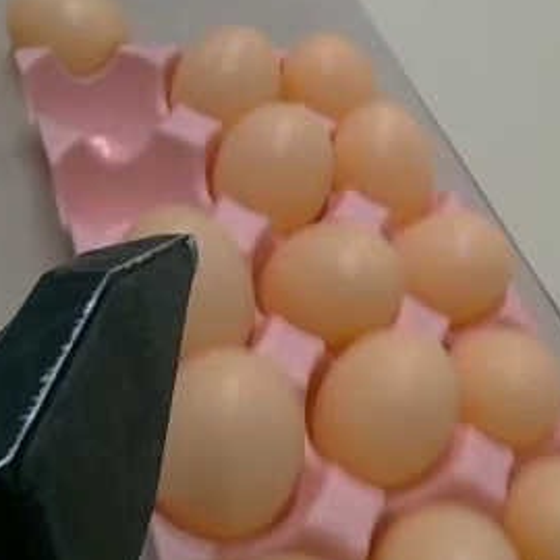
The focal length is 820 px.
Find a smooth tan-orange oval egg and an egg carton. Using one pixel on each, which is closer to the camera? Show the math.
Smooth tan-orange oval egg: pixel (231, 467), depth ≈ 19.5 cm
Egg carton: pixel (125, 156), depth ≈ 27.4 cm
Comparison: 19.5 < 27.4
Answer: smooth tan-orange oval egg
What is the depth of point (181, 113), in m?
0.29
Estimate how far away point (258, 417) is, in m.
0.20
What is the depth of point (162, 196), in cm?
26.9
